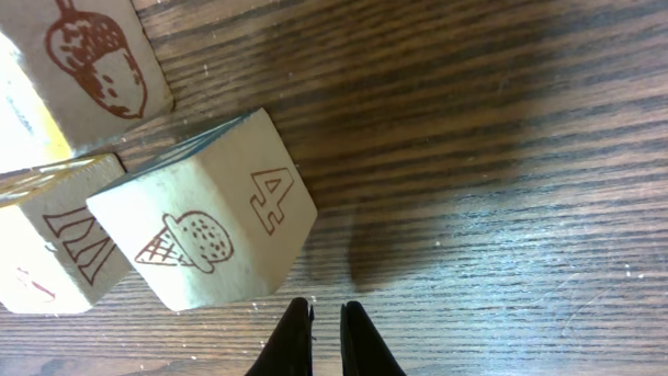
Depth reading at the zigzag cube near (54, 255), in m? Round it. Answer in a sentence. -> The zigzag cube near (54, 255) lies at roughly 0.08 m from the camera.
is the spot at pixel (30, 334) nearer to camera compared to the acorn cube near (92, 53)
(Y/N) -> N.
From the camera's point of view, how much farther is the spot at pixel (507, 352) than the spot at pixel (247, 160), in m? Round it. Answer in a sentence. -> The depth of the spot at pixel (507, 352) exceeds that of the spot at pixel (247, 160) by 0.03 m.
How far from the ice cream cube near (202, 228) is the acorn cube near (92, 53), in m? Round it. Answer in a sentence. -> The distance of the acorn cube near (92, 53) from the ice cream cube near (202, 228) is about 0.04 m.
How far do you reckon the yellow cube near (10, 129) is from the spot at pixel (241, 339), in m? Round it. Answer in a sentence. -> The 3D distance between the yellow cube near (10, 129) and the spot at pixel (241, 339) comes to 0.10 m.
How much farther into the scene does the spot at pixel (241, 339) lie than the ice cream cube near (202, 228), in m? Round it. Answer in a sentence. -> Relative to the camera, the spot at pixel (241, 339) is deeper than the ice cream cube near (202, 228) by 0.07 m.
